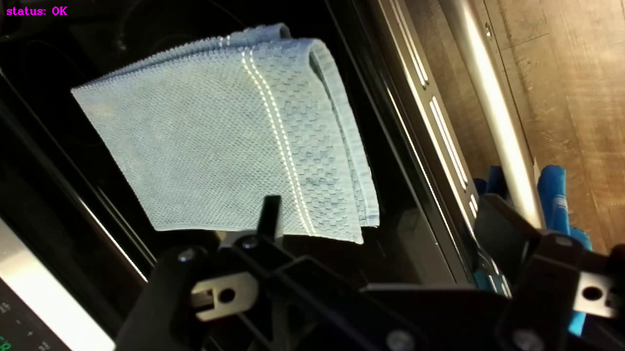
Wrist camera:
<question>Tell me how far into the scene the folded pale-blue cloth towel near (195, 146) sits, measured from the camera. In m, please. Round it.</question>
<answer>0.40 meters</answer>
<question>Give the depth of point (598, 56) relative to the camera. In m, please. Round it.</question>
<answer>0.96 meters</answer>
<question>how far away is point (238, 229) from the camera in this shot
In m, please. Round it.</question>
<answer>0.45 meters</answer>
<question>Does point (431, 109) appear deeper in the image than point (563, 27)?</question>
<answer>no</answer>
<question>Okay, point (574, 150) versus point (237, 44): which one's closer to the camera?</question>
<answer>point (237, 44)</answer>
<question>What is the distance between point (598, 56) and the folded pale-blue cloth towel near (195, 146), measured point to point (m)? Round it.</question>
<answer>1.09 meters</answer>
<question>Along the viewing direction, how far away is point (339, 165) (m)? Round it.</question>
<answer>0.32 meters</answer>
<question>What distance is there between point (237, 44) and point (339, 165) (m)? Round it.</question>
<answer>0.14 meters</answer>
